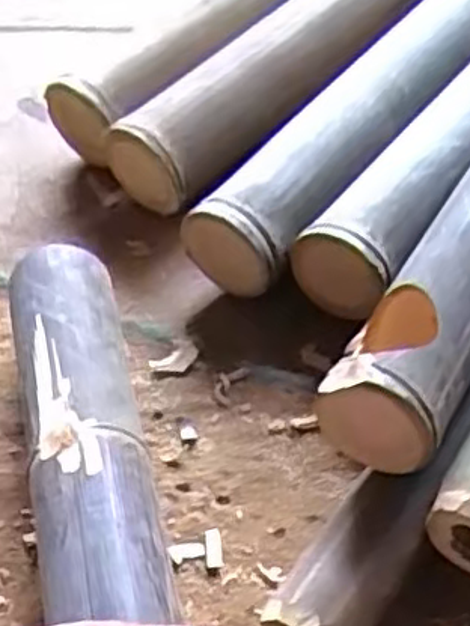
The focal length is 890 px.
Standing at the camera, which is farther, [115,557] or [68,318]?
[68,318]

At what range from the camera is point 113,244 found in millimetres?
736

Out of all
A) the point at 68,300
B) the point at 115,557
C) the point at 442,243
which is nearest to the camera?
the point at 115,557

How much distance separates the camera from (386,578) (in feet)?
1.548

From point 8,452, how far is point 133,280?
0.175 meters

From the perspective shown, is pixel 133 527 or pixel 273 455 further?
pixel 273 455

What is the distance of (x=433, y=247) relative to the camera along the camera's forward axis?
1.804 feet

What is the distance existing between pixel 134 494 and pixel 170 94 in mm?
377

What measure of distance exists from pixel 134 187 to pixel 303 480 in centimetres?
30.2

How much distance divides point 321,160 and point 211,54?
0.521 feet

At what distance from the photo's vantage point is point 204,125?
2.425 ft

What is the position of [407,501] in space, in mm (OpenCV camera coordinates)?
(99, 108, 497)

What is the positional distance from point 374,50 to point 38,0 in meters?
0.351

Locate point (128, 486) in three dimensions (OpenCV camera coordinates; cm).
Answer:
(-6.0, 9.8, 49.8)

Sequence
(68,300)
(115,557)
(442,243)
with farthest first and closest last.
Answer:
(68,300) > (442,243) > (115,557)

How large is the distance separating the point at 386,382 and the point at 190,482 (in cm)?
17.6

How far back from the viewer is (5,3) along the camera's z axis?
3.132ft

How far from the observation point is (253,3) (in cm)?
82.6

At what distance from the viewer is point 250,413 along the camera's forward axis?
2.044ft

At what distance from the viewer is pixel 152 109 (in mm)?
752

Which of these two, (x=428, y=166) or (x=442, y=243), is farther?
(x=428, y=166)

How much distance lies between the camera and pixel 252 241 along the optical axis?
0.630 meters

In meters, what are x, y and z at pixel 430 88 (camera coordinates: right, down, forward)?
(0.162, -0.182, 0.765)
